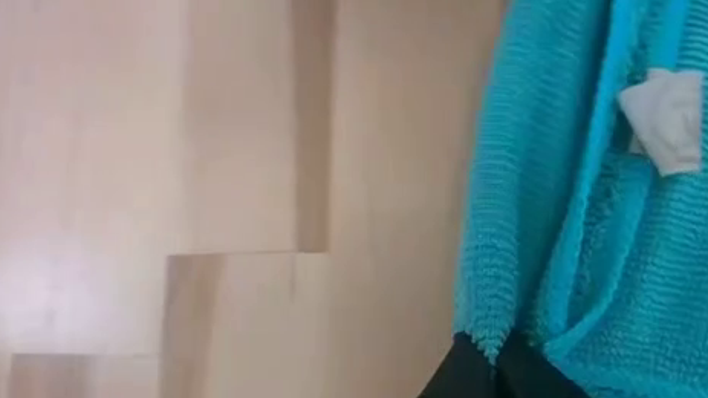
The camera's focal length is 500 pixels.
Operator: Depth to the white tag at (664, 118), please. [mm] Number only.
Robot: 105
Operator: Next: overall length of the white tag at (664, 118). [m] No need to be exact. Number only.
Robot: 0.02
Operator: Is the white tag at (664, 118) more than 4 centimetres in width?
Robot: No.
